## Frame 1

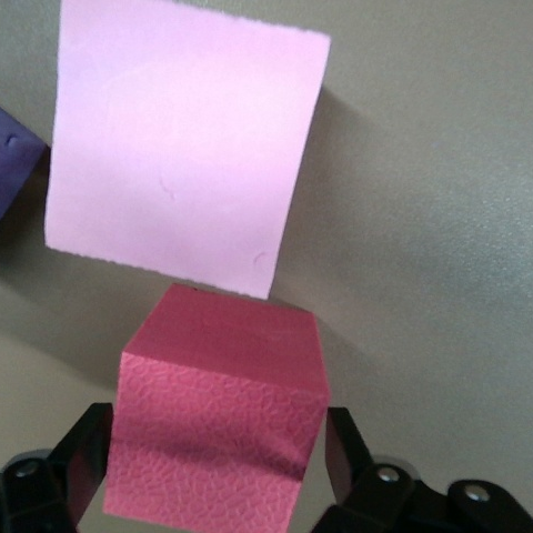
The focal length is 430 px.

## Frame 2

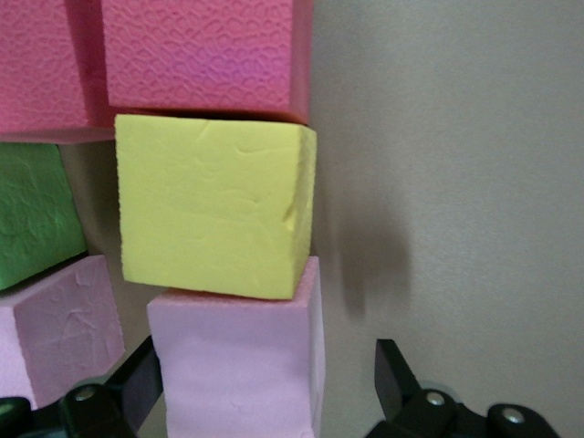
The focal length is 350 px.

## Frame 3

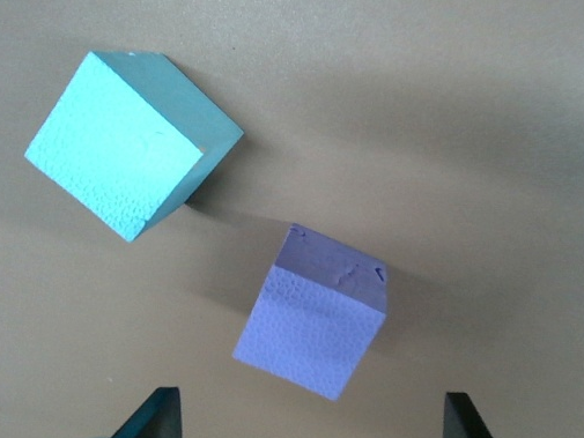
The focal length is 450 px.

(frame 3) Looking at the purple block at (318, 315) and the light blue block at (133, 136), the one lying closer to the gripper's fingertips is the purple block.
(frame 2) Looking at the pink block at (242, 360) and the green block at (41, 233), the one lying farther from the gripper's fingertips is the green block.
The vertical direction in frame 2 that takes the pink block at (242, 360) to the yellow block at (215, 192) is up.
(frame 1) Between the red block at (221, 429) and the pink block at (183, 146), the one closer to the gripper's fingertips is the red block.
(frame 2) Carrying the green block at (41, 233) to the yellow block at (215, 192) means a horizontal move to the right in the frame.
